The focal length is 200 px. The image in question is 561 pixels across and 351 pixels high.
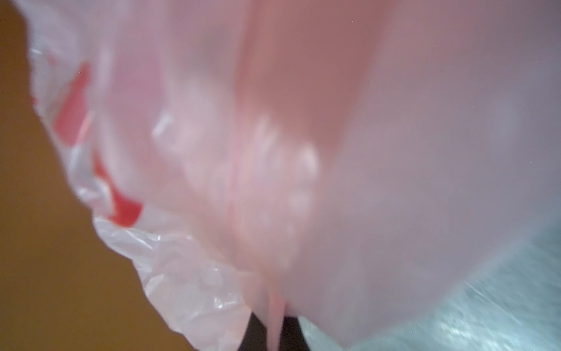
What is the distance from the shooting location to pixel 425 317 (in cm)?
14.1

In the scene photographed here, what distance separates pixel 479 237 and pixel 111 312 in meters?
0.445

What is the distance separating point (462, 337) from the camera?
0.130 metres

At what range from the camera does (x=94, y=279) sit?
0.938ft

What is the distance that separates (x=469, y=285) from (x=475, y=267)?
0.012 m

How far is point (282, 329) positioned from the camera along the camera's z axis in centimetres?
6.7

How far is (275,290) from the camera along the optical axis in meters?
0.180

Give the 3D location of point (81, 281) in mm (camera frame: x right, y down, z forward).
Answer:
(-268, 142, 275)

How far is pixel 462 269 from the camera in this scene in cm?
12.8

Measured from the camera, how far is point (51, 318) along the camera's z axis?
0.830 feet

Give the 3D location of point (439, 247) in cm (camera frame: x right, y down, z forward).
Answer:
(11.5, 4.9, 13.6)

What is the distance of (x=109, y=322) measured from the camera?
11.70 inches

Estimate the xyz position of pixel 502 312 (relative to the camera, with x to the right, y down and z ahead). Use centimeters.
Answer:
(13.7, 7.8, 11.7)

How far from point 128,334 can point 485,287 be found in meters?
0.443

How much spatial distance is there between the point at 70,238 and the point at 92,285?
73 mm

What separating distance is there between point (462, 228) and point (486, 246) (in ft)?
0.044

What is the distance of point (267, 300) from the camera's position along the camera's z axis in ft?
0.257
